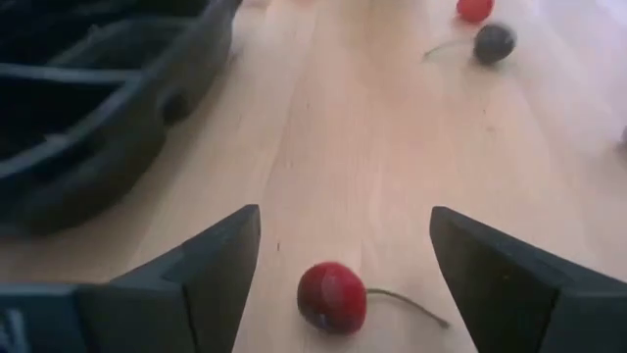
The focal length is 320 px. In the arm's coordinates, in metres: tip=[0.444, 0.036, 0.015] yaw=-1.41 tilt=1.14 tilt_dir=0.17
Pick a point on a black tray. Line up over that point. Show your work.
Black tray: at (112, 63)
Spot straight below the gripper: (341, 267)
Error right in the picture ≈ -0.155 m
Error up in the picture ≈ 0.152 m
Picture right, in the arm's axes = (cos(yaw), sin(yaw)) = (cos(-1.41), sin(-1.41)) = (0.160, -0.987)
Picture up, in the arm's axes = (-sin(yaw), cos(yaw)) = (0.987, 0.160)
Move = error right × picture right + error up × picture up = -0.155 × (0.160, -0.987) + 0.152 × (0.987, 0.160) = (0.125, 0.177) m
Goal = tip + move = (0.444, 0.036) + (0.125, 0.177) = (0.569, 0.213) m
Distance to move = √(0.125² + 0.177²) = 0.217 m
Lined up to begin with (within 0.02 m)? 0.217 ≥ 0.02, so no
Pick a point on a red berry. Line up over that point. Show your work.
Red berry: at (331, 290)
Spot straight below the gripper: (341, 267)
Error right in the picture ≈ -0.005 m
Error up in the picture ≈ -0.018 m
Picture right, in the arm's axes = (cos(yaw), sin(yaw)) = (cos(-1.41), sin(-1.41)) = (0.160, -0.987)
Picture up, in the arm's axes = (-sin(yaw), cos(yaw)) = (0.987, 0.160)
Move = error right × picture right + error up × picture up = -0.005 × (0.160, -0.987) + (-0.018) × (0.987, 0.160) = (-0.019, 0.002) m
Goal = tip + move = (0.444, 0.036) + (-0.019, 0.002) = (0.425, 0.038) m
Distance to move = √((-0.019)² + 0.002²) = 0.019 m
Lined up to begin with (within 0.02 m)? 0.019 < 0.02, so yes
